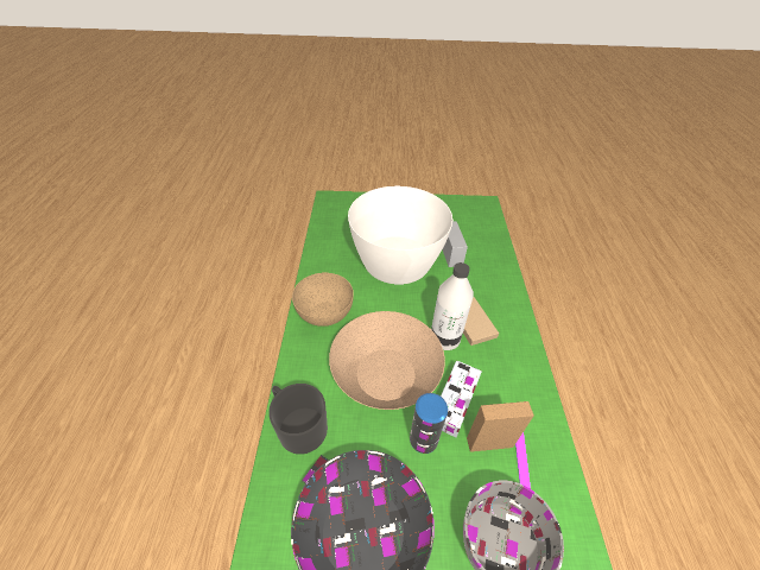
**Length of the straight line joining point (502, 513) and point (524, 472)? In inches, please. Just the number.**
3.3

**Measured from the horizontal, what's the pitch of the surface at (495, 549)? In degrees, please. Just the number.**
0

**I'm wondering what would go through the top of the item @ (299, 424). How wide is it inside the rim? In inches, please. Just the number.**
3.5

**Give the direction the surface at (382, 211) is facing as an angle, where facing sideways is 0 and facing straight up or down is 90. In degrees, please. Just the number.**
14

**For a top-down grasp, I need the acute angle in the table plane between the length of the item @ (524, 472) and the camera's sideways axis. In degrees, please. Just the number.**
83

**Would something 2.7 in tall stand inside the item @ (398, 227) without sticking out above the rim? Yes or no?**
yes

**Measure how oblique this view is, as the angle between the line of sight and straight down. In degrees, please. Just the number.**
43

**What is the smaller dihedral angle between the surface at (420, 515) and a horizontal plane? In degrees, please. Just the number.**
56

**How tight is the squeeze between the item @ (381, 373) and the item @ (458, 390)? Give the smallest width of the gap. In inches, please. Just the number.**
0.9

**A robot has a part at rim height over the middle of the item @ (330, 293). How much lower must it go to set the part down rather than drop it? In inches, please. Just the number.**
2.6

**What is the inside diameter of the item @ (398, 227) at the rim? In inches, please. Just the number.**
9.8

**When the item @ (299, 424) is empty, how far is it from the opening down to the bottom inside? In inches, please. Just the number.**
3.3

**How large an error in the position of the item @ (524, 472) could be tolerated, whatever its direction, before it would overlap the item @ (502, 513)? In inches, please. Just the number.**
1.5

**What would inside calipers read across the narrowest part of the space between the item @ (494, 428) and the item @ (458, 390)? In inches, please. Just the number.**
0.7

